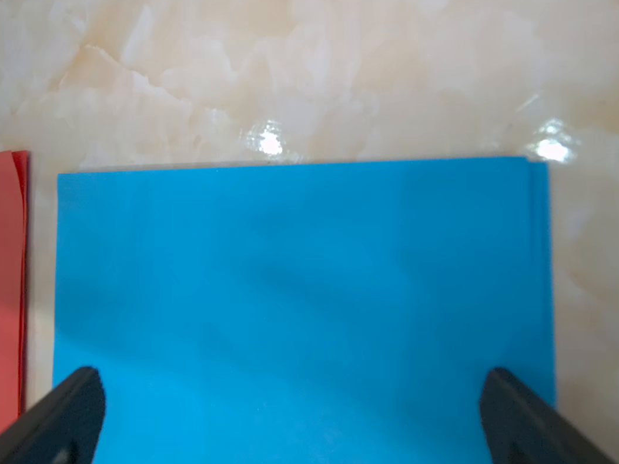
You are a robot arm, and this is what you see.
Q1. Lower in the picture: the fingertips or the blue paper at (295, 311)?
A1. The fingertips are lower in the picture.

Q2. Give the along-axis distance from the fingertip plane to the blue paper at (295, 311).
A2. In the pointing direction, the distance still to close between the jaws and the blue paper at (295, 311) is 1.2 inches.

